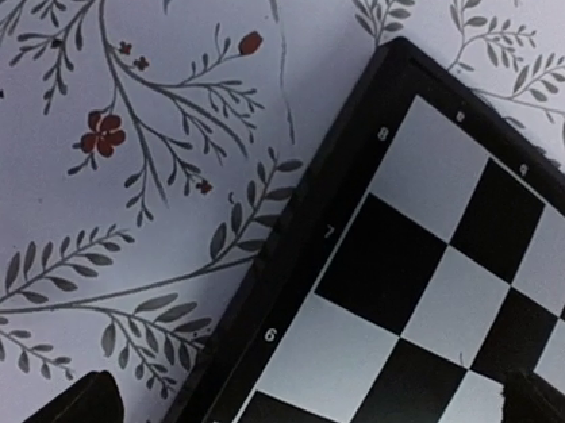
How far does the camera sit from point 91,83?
12.1 cm
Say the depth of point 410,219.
13.0 cm
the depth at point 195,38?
12.7 cm
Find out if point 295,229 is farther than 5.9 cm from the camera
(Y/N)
Y
